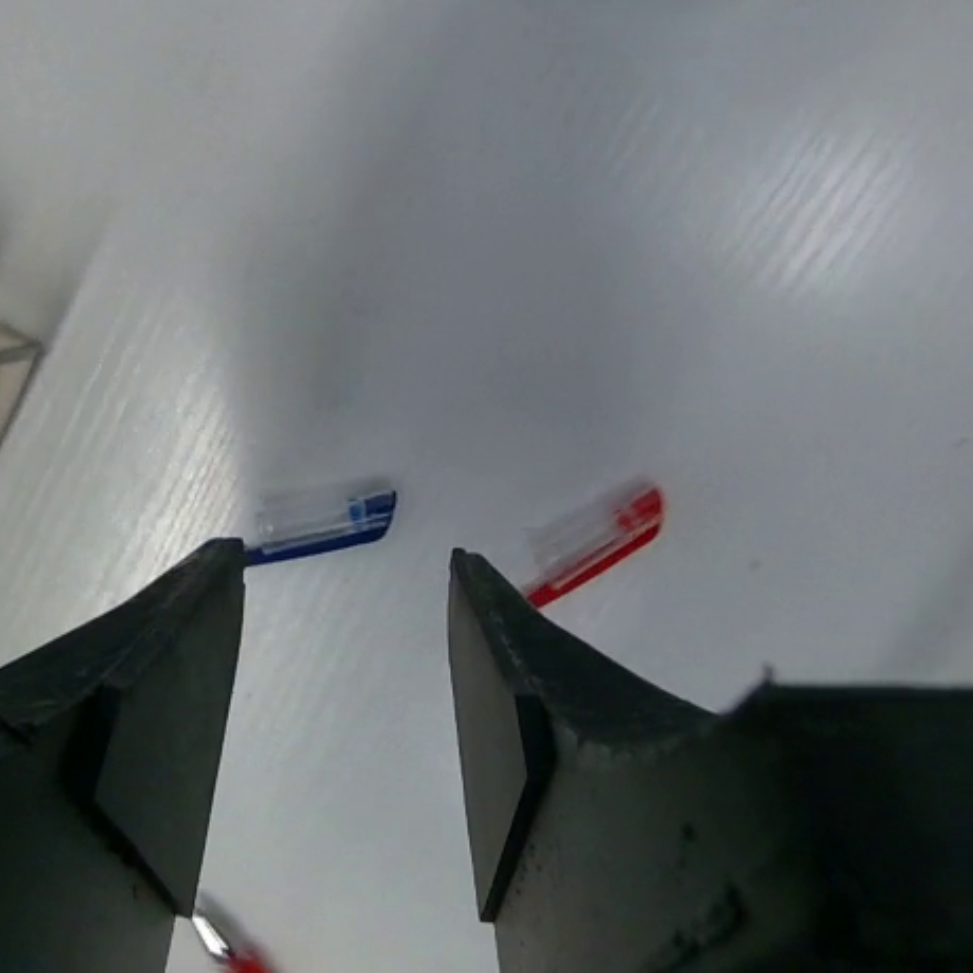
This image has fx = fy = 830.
Q: How wide is the blue pen at (x=311, y=523) from the gripper's point of view in mm? Tell me briefly.
A: Around 16 millimeters, I'd say.
Q: Along whichever side is longest, how long is the blue pen at (x=311, y=523) in mm? Tell me briefly.
A: 35 millimeters end to end.
